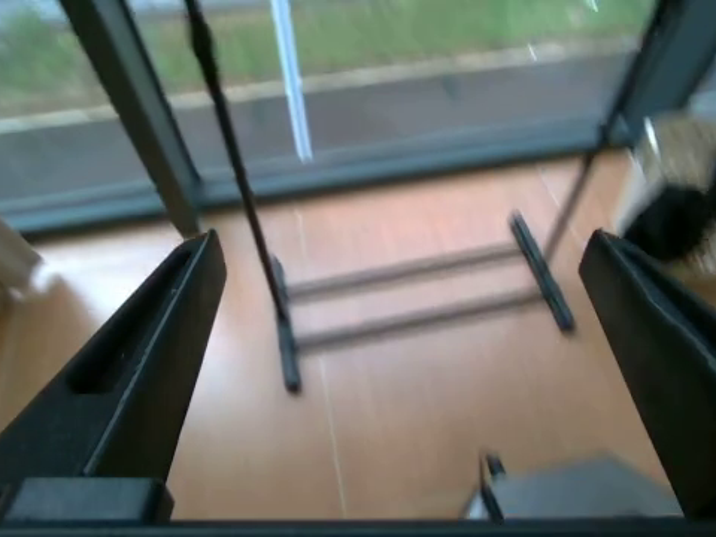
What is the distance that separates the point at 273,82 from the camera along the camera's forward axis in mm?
1370

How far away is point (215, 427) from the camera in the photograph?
1178 mm

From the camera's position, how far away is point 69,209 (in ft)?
5.00

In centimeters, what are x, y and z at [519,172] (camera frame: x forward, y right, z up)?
(159.8, 53.7, 32.0)

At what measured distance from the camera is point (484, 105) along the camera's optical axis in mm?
1568

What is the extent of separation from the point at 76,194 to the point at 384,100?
100.4 centimetres

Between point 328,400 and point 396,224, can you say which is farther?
point 396,224

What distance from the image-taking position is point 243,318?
133.5 centimetres

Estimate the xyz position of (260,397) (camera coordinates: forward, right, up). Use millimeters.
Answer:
(1214, -243, -321)

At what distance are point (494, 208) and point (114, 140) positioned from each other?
114.9 cm

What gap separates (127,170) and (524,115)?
1302 mm

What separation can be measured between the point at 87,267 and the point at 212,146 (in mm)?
516

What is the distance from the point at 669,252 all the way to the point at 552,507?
0.72 metres

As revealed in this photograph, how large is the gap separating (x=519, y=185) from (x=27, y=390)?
151.6 cm

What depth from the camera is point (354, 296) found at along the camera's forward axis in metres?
1.36

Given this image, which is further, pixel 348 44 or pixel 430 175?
pixel 430 175

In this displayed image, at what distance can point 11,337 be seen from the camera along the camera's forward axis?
4.347ft

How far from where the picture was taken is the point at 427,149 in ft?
5.28

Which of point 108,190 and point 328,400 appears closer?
point 328,400

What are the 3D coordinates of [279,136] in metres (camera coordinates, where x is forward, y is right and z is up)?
(1.526, -0.245, 0.414)

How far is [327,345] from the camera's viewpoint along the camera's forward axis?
1285mm
